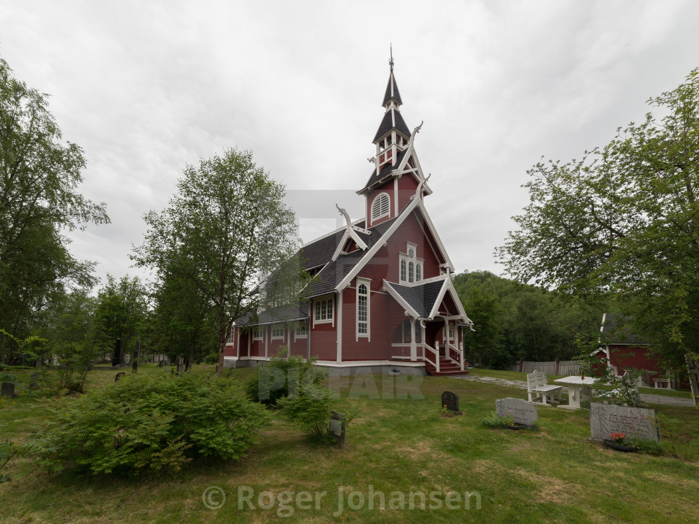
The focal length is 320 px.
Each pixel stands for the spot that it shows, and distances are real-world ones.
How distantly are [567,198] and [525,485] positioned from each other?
40.6 feet

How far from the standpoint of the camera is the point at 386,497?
200 inches

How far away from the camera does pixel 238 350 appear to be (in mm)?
27154

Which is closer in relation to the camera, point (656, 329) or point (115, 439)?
point (115, 439)

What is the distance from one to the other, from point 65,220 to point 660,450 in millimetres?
22658

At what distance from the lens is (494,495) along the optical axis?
517cm

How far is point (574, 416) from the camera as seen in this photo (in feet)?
34.0

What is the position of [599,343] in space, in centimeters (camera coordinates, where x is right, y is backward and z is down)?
(647, -849, 210)

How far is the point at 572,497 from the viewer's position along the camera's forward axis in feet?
17.1

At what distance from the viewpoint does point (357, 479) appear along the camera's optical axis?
5612 millimetres

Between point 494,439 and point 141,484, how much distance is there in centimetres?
749

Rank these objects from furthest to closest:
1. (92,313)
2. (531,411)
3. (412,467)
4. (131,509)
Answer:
(92,313)
(531,411)
(412,467)
(131,509)

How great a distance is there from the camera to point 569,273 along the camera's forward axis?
47.8ft

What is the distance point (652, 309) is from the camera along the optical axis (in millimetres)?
8567

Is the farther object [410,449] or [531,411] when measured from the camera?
[531,411]

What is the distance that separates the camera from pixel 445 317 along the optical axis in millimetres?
19816

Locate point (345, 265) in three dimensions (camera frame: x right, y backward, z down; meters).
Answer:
(-0.24, -19.03, 0.23)

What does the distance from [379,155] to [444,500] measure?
24333 millimetres

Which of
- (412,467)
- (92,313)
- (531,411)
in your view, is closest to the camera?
(412,467)

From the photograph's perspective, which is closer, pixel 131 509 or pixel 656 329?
pixel 131 509

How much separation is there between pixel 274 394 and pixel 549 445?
287 inches

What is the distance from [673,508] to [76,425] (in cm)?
938

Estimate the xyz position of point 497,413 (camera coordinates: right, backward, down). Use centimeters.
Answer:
(423, -934, 435)
